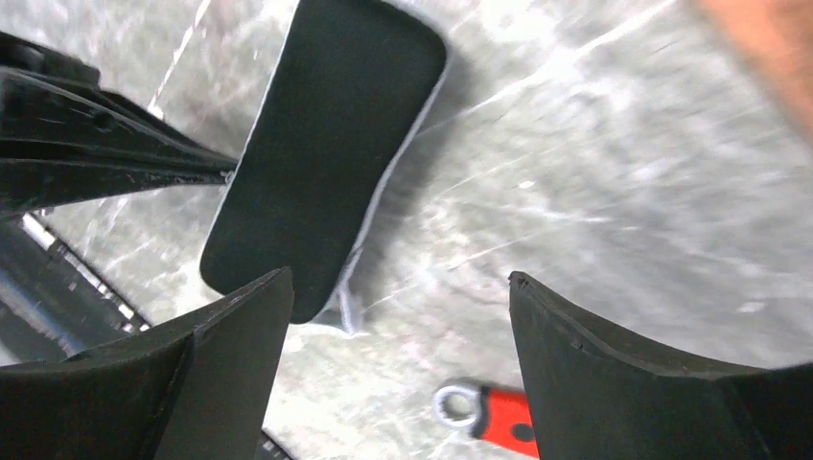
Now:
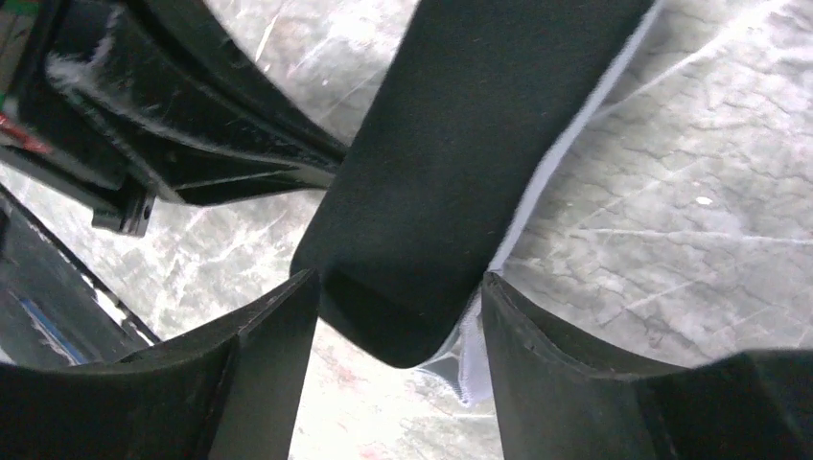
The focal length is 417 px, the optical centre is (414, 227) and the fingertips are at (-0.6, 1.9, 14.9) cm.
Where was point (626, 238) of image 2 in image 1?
[473, 207]
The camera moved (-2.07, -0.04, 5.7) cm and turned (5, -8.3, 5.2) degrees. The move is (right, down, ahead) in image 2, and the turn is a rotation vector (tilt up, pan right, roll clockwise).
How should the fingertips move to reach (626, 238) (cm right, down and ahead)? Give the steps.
Match in image 1: (473, 207)
Lens distortion: small
With the camera's turn undone = (473, 207) rotated by (-5, 8.3, -5.2) degrees = (536, 235)
Shift in x = 536 - 626 = -90 px
Pixels from centre = 536 - 414 = 122 px
Depth = (focal length · move right - pixels from centre · move ahead) / shift = (417 · (-2.07) - 122 · 5.7) / (-90) = (-863.19 - 695.4) / (-90) = -1558.59 / (-90) = 17.3 cm
Right of the camera = (x - centre x) · depth / focal length = (626 - 414) · 17.3 / 417 = 8.8 cm
Down from the camera = (y - centre y) · depth / focal length = (238 - 227) · 17.3 / 417 = 0.5 cm
Offset = (right, down, depth) - fingertips = (8.8, 0.5, 17.3) - (-0.6, 1.9, 14.9) = (9.4, -1.4, 2.4) cm
Between the fingers? no
